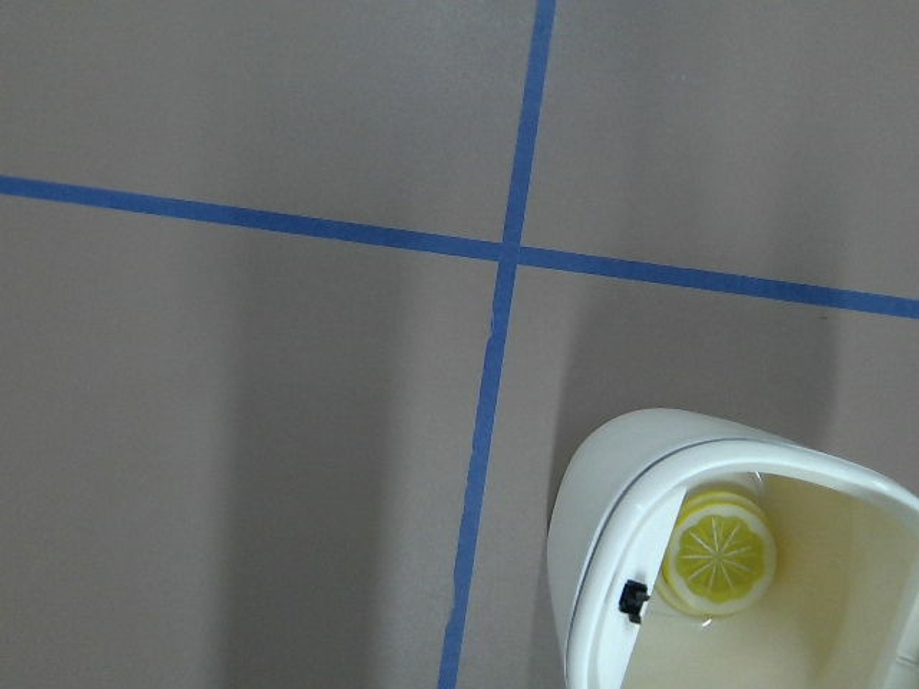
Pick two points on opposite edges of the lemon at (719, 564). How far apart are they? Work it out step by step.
Real size ~ 6.7 cm
Opposite edges: (702, 616), (742, 495)
Apparent size = sqrt((742 - 702)**2 + (616 - 495)**2) = 127 px
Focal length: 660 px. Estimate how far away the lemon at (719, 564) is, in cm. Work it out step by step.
Depth = focal length * real size / apparent size = 660 * 6.7 / 127 = 34.8 cm
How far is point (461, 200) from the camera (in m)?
0.357
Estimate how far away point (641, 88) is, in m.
0.353
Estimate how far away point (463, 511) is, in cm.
36.4
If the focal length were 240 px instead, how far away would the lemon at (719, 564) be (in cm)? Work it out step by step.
Depth = focal length * real size / apparent size = 240 * 6.7 / 127 = 12.7 cm
